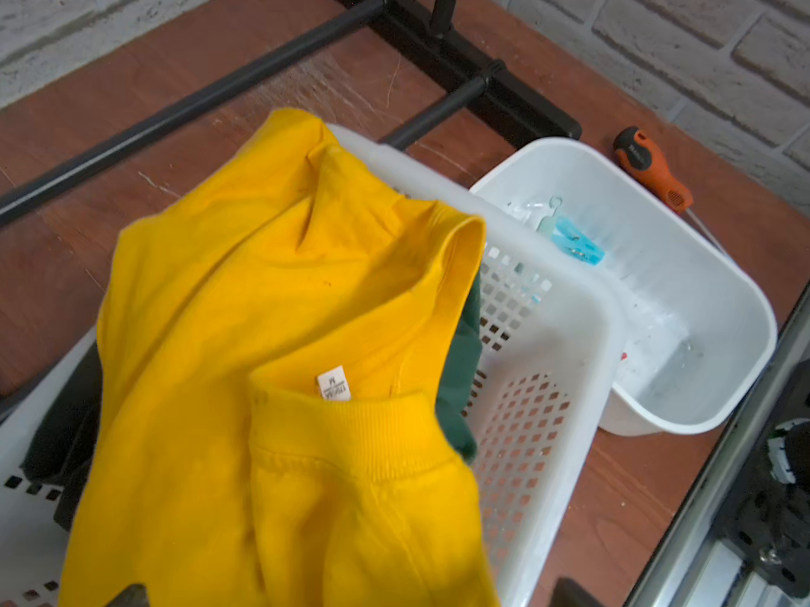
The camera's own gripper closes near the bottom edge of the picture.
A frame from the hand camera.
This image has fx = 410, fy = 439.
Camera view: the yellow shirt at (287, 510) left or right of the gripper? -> Left
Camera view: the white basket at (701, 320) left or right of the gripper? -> Right
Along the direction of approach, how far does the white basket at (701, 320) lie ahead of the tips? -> About 0.279 m
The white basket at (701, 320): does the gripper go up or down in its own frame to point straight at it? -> Down
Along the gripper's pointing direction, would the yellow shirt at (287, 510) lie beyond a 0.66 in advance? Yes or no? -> Yes
